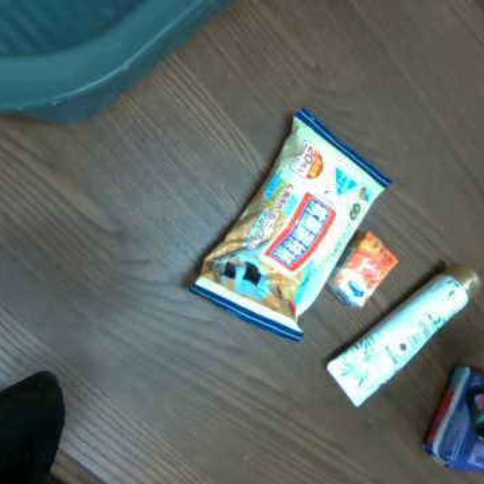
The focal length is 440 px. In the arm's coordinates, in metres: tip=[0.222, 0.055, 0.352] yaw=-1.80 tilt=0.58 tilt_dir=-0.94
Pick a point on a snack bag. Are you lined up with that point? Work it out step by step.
Snack bag: pixel (269, 266)
Where the gripper would land: (136, 267)
Offset right in the picture ≈ 0.131 m
Offset up in the picture ≈ 0.000 m
Picture right, in the arm's axes = (cos(yaw), sin(yaw)) = (cos(-1.80), sin(-1.80)) = (-0.227, -0.974)
Picture up, in the arm's axes = (-sin(yaw), cos(yaw)) = (0.974, -0.227)
Move = offset right * picture right + offset up * picture up = 0.131 * (-0.227, -0.974) + 0.000 * (0.974, -0.227) = (-0.030, -0.128) m
Target = tip + move = (0.222, 0.055) + (-0.030, -0.128) = (0.192, -0.073) m
Distance to move = sqrt((-0.030)^2 + (-0.128)^2) = 0.131 m
Lined up (within 0.02 m)? 0.131 >= 0.02, so no
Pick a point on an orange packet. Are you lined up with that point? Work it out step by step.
Orange packet: pixel (367, 264)
Where the gripper would land: (136, 267)
Offset right in the picture ≈ 0.246 m
Offset up in the picture ≈ 0.001 m
Picture right, in the arm's axes = (cos(yaw), sin(yaw)) = (cos(-1.80), sin(-1.80)) = (-0.227, -0.974)
Picture up, in the arm's axes = (-sin(yaw), cos(yaw)) = (0.974, -0.227)
Move = offset right * picture right + offset up * picture up = 0.246 * (-0.227, -0.974) + 0.001 * (0.974, -0.227) = (-0.055, -0.240) m
Target = tip + move = (0.222, 0.055) + (-0.055, -0.240) = (0.167, -0.185) m
Distance to move = sqrt((-0.055)^2 + (-0.240)^2) = 0.246 m
Lined up (within 0.02 m)? 0.246 >= 0.02, so no
